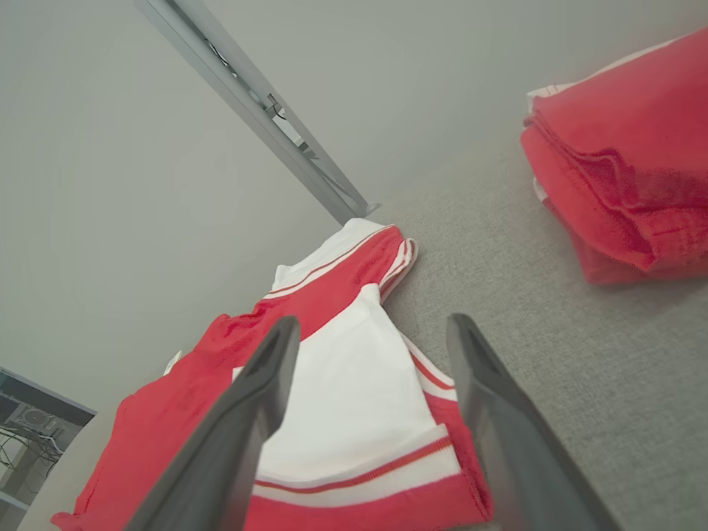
> What's the camera's distance to the point at 226,29?
[1] 0.779 metres [2] 1.153 metres [3] 0.527 metres
3
> How far back from the lens is the point at 560,338?
[1] 0.157 metres [2] 0.755 metres [3] 1.656 metres [4] 0.344 metres
1
> Distance of the point at 23,396 from the lens?
[1] 1.220 metres [2] 0.166 metres [3] 0.627 metres [4] 0.323 metres
1
